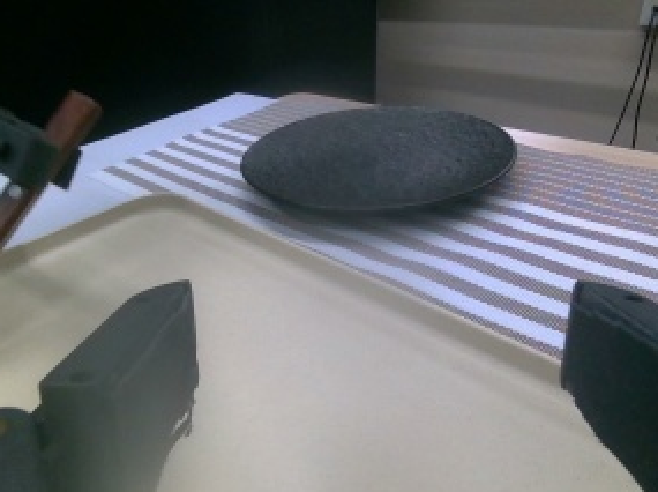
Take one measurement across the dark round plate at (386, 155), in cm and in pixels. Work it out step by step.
Physical size ≈ 20.1 cm
Opposite edges: (241, 168), (515, 148)
Size in the image = √((515 - 241)² + (168 - 148)²) = 275 px
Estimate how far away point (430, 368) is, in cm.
21.8
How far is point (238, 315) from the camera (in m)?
0.261
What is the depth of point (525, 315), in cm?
24.5
